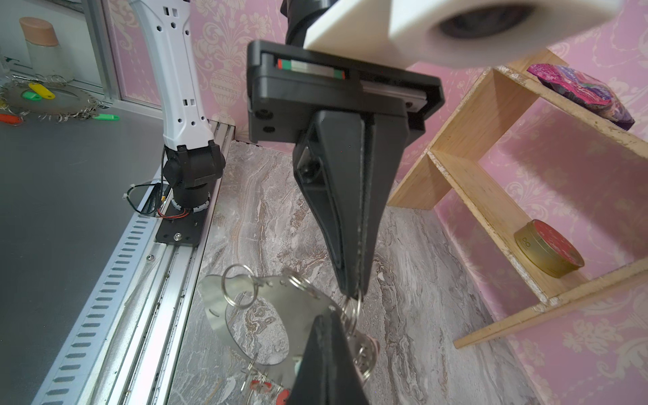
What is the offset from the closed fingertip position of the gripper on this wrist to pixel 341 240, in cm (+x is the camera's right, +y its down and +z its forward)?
(0.8, -3.2, 1.2)

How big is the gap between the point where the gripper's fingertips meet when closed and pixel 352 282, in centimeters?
2.2

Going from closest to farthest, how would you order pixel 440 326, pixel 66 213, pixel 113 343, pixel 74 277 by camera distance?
pixel 113 343, pixel 74 277, pixel 66 213, pixel 440 326

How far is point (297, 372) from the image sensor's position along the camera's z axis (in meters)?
0.066

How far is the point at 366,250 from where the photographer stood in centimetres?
10.5

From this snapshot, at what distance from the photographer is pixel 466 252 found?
0.719m

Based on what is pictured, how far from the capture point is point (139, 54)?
553mm

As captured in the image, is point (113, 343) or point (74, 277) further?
point (74, 277)

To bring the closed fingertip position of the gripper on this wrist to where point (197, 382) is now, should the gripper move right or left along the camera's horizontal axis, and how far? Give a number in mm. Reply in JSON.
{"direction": "left", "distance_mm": 173}

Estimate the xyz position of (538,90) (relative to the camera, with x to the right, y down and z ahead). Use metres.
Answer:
(0.375, -0.176, 0.400)

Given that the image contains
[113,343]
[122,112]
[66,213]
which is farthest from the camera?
[122,112]

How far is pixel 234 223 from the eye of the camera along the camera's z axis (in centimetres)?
49.0

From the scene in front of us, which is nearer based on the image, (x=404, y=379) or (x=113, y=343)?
(x=113, y=343)

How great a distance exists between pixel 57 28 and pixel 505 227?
108.6 cm

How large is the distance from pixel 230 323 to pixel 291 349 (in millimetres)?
107

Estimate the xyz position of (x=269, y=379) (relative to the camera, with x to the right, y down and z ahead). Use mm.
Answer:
(-84, 254, 337)

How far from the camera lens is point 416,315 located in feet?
1.679

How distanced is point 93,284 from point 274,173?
406 mm

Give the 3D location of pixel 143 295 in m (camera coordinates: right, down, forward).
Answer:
(-0.280, 0.141, 0.349)

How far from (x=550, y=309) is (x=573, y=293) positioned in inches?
1.62

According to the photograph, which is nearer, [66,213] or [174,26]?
[174,26]

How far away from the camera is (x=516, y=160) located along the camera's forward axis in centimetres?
63.5

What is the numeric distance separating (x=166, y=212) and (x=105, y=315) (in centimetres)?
17.7

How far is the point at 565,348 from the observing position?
0.486 metres

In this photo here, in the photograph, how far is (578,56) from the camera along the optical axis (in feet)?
1.794

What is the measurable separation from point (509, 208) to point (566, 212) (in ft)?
0.374

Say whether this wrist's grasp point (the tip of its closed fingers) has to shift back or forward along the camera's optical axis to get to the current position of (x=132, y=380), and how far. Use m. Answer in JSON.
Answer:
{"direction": "forward", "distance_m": 0.194}
